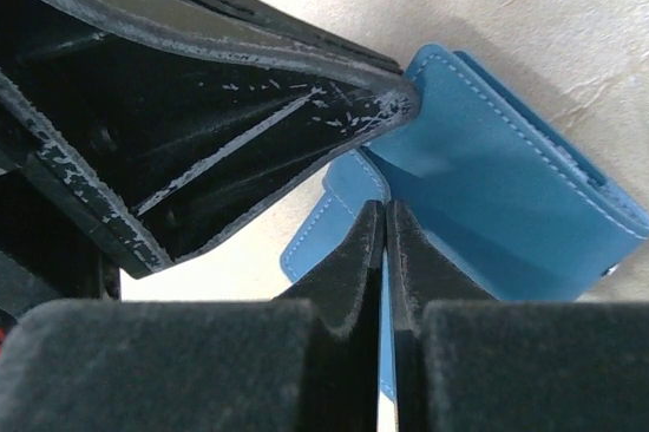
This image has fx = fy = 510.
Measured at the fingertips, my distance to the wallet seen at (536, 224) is 4.3 cm.
